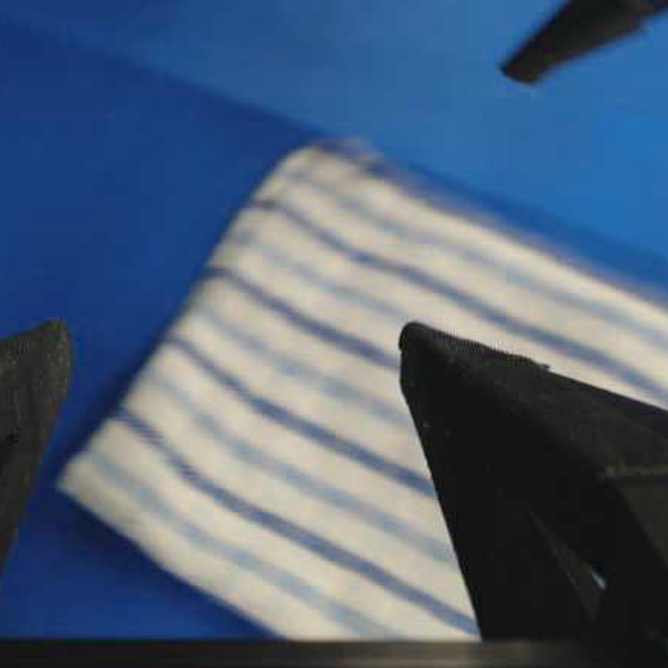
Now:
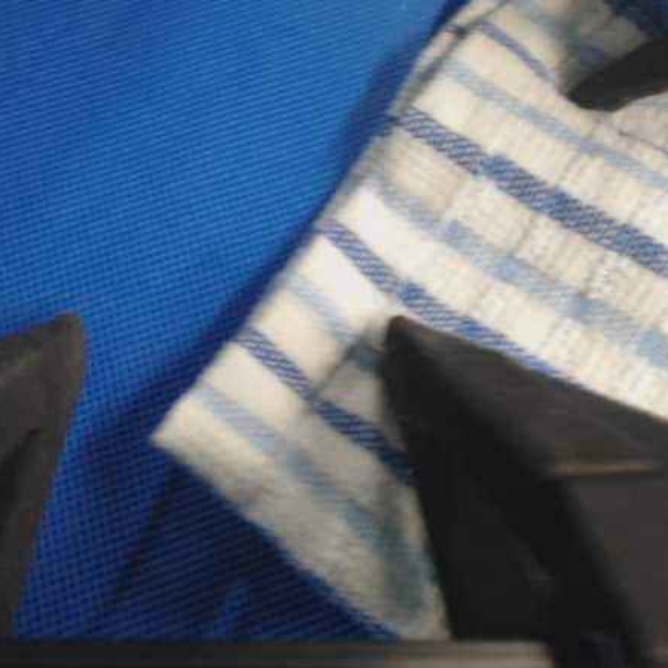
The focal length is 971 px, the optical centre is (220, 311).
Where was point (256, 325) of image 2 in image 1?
[130, 407]
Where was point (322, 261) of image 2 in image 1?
[169, 364]
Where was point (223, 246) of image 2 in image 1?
[106, 358]
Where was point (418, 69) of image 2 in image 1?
[233, 234]
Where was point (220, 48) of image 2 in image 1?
[103, 226]
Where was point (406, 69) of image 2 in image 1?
[226, 234]
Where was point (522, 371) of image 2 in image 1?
on the gripper
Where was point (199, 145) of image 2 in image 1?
[89, 292]
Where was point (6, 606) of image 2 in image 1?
on the gripper
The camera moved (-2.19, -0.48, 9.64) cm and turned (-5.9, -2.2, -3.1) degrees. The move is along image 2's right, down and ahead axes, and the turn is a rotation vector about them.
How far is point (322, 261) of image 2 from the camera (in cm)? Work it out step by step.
In image 1: (169, 364)
Lens distortion: small
Without the rotation = (169, 364) rotated by (5.9, 2.2, 3.1) degrees = (206, 262)
Parallax in x = 206 - 322 = -116 px
Pixels from centre = 206 - 220 = -14 px
Depth = (focal length * move right - pixels from centre * move ahead) / parallax = (971 * (-2.19) - (-14) * 9.64) / (-116) = (-2126.49 - (-134.96)) / (-116) = -1991.53 / (-116) = 17.2 cm
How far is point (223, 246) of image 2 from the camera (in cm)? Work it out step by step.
In image 1: (106, 358)
Lens distortion: small
Without the rotation = (106, 358) rotated by (5.9, 2.2, 3.1) degrees = (144, 253)
Parallax in x = 144 - 223 = -79 px
Pixels from centre = 144 - 220 = -76 px
Depth = (focal length * move right - pixels from centre * move ahead) / parallax = (971 * (-2.19) - (-76) * 9.64) / (-79) = (-2126.49 - (-732.64)) / (-79) = -1393.85 / (-79) = 17.6 cm
